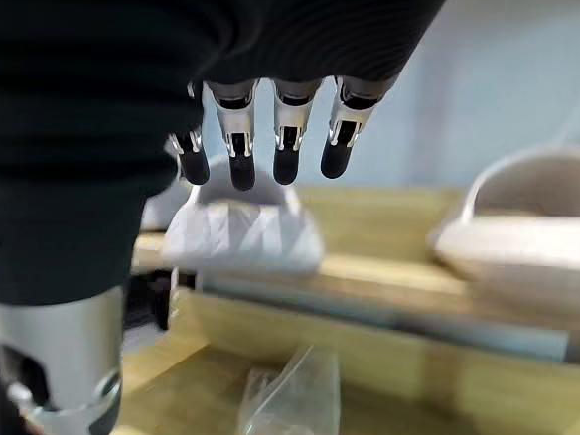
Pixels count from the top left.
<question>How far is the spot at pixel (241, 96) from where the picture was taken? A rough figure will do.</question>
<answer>128 mm</answer>
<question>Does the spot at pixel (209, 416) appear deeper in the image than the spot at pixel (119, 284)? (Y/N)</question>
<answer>Y</answer>
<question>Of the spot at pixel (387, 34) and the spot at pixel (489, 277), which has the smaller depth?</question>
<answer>the spot at pixel (387, 34)</answer>
